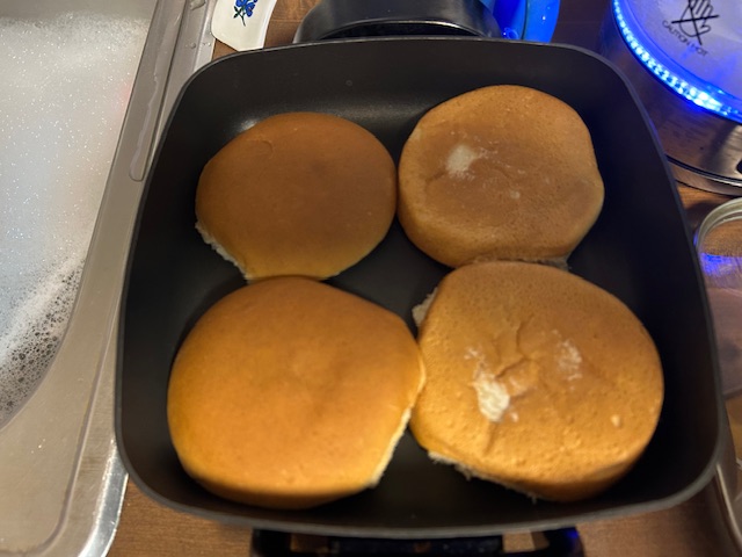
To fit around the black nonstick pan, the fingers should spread 10.4 inches.
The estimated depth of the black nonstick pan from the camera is 15.0 inches.
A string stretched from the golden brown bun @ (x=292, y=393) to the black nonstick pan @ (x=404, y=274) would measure 3.7 inches.
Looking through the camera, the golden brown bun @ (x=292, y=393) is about 12.3 inches away.
